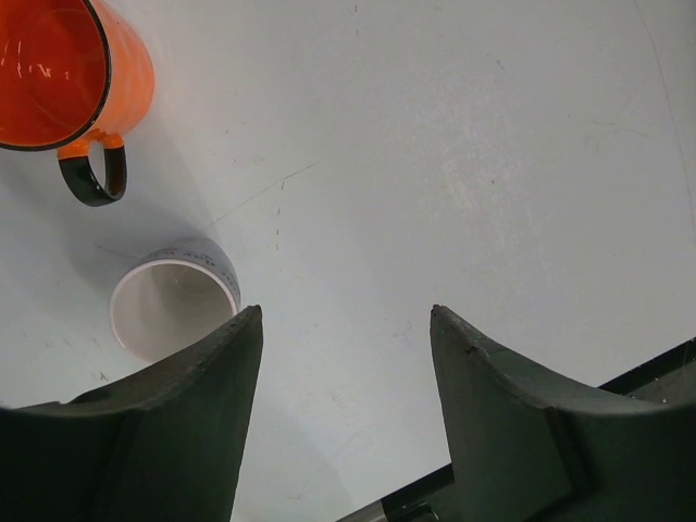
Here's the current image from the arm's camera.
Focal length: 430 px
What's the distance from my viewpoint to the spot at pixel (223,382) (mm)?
103
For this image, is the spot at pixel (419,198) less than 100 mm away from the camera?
No
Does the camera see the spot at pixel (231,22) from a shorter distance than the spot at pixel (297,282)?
Yes
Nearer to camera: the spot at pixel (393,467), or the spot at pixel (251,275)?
spot at pixel (251,275)
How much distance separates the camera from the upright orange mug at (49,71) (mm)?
262
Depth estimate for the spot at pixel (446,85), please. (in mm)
307
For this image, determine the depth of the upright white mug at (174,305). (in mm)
295
